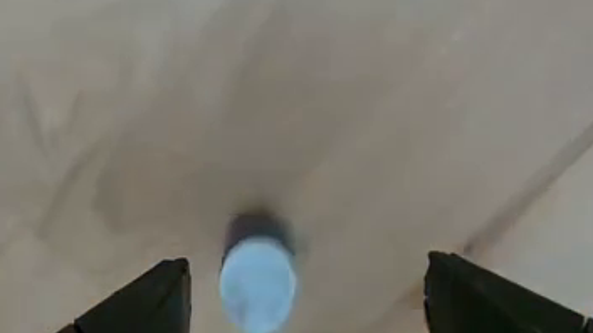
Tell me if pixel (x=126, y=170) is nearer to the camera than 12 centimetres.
No
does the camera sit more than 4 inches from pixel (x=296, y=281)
Yes
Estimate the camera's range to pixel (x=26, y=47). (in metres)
Approx. 0.144 metres
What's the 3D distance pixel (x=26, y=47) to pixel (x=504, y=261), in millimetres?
Approx. 149 millimetres
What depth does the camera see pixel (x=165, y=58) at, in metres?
Approx. 0.147 metres
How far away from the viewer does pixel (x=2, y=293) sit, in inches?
Approx. 6.3 inches
